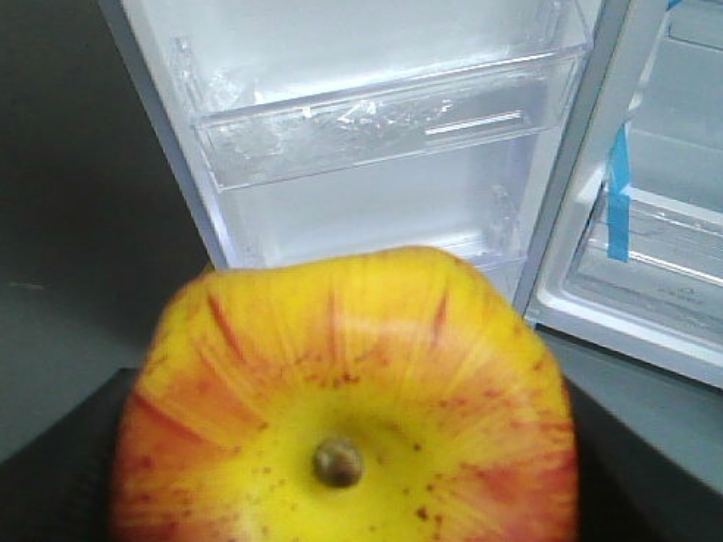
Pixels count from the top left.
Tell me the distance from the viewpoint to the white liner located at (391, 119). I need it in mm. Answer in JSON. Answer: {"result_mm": 509}
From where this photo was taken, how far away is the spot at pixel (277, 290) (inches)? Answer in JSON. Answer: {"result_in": 4.0}
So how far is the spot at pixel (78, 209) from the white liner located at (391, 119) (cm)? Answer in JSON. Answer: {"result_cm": 105.1}
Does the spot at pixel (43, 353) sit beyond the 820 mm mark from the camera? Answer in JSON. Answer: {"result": true}
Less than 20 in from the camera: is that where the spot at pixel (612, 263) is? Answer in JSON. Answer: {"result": false}
